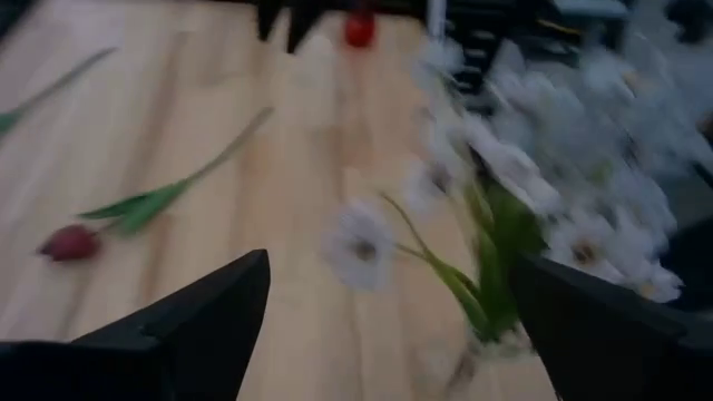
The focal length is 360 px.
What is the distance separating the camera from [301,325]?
1.219 ft

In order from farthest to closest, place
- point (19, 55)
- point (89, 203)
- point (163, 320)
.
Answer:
point (19, 55)
point (89, 203)
point (163, 320)

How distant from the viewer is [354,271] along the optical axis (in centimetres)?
41.7

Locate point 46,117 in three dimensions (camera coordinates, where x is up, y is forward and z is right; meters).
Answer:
(0.117, 0.485, -0.425)

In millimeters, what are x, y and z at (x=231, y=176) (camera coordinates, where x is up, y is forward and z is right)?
(36, 471, -167)

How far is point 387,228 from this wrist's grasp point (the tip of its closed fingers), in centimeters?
34.8

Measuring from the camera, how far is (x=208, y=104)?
544mm

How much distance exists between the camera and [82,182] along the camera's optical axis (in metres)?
0.435

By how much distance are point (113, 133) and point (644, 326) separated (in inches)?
22.99

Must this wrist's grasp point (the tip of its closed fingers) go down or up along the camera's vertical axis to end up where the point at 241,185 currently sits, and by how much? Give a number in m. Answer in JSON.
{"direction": "up", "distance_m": 0.043}

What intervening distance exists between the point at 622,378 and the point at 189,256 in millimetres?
409

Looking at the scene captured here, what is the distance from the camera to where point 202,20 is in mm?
670

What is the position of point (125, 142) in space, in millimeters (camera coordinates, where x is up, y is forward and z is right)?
(83, 479, -313)

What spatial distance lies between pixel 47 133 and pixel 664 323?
2.061ft

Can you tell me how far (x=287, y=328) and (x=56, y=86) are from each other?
499 millimetres

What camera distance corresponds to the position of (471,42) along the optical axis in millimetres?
841

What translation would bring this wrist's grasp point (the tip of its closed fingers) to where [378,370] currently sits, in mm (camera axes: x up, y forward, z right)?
(-146, 247, 9)

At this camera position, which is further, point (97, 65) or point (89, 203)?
point (97, 65)

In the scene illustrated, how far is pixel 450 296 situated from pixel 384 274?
8.0cm

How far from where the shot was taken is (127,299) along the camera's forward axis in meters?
0.362

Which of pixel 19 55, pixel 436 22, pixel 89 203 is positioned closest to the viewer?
pixel 89 203

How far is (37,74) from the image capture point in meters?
0.530

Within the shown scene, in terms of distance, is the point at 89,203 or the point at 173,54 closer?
the point at 89,203

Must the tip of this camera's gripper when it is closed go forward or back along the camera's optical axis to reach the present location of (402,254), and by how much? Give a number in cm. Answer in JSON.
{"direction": "forward", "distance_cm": 32.8}

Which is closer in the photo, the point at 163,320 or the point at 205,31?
the point at 163,320

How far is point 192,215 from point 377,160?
256 millimetres

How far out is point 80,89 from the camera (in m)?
0.524
